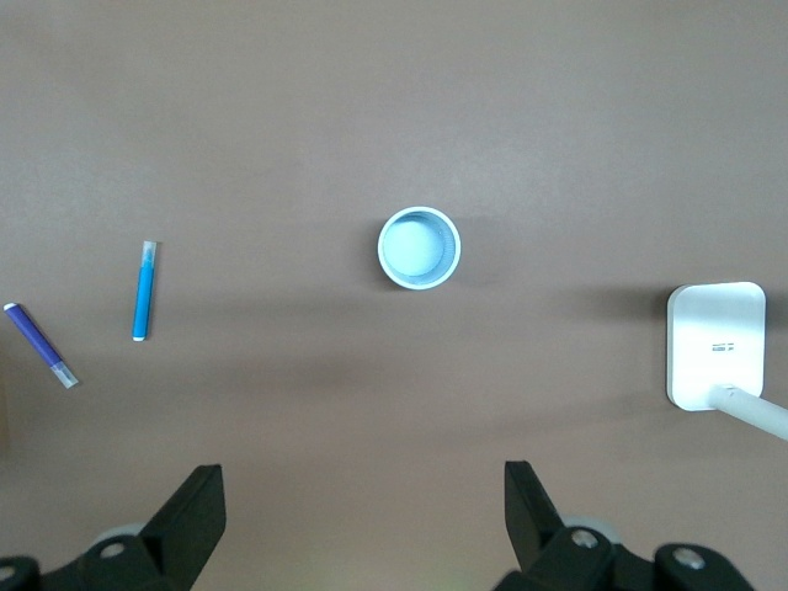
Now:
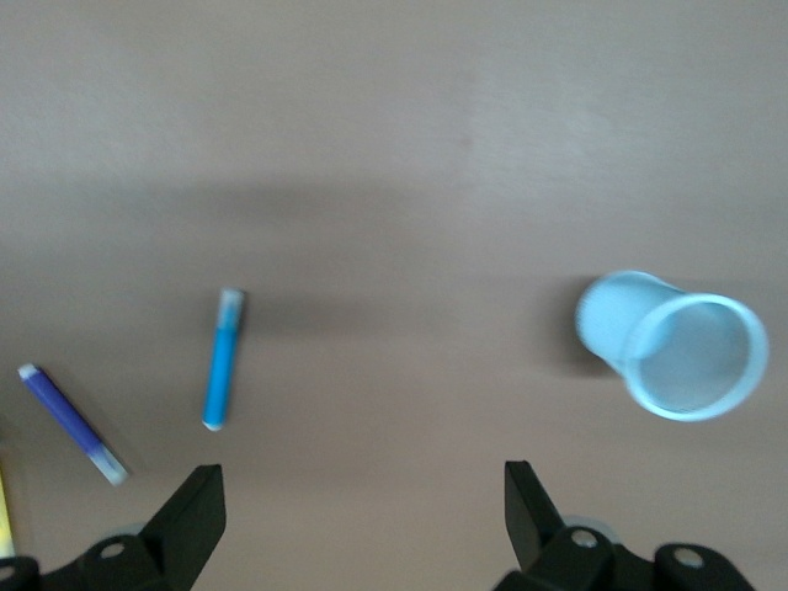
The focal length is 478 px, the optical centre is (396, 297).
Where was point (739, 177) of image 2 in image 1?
[467, 148]
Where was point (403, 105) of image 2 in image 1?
[252, 115]
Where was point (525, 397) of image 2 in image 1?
[352, 305]
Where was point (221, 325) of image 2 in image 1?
[143, 265]
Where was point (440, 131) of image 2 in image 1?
[276, 130]
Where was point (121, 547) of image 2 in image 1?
on the gripper
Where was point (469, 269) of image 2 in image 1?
[304, 217]
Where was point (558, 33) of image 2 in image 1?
[341, 68]
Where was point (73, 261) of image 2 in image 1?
[44, 227]
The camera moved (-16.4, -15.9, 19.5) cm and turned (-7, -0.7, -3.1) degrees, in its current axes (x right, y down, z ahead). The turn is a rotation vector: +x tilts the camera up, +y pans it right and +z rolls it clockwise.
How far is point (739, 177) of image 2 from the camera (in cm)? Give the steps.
Same point in image 1: (467, 148)
Lens distortion: small
Corrected for the turn = (467, 148) rotated by (7, 0.7, 3.1) degrees = (486, 85)
Disparity in x = 486 - 739 = -253 px
Pixels from centre = 486 - 396 = 90 px
Depth = (focal length × move right - pixels from centre × move ahead) / disparity = (478 × (-16.4) - 90 × 19.5) / (-253) = (-7839.2 - 1755) / (-253) = -9594.2 / (-253) = 37.9 cm
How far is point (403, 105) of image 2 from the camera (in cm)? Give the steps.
Same point in image 1: (252, 115)
Lens distortion: small
Corrected for the turn = (252, 115) rotated by (7, 0.7, 3.1) degrees = (262, 37)
Disparity in x = 262 - 403 = -141 px
Pixels from centre = 262 - 396 = -134 px
Depth = (focal length × move right - pixels from centre × move ahead) / disparity = (478 × (-16.4) - (-134) × 19.5) / (-141) = (-7839.2 - (-2613)) / (-141) = -5226.2 / (-141) = 37.1 cm
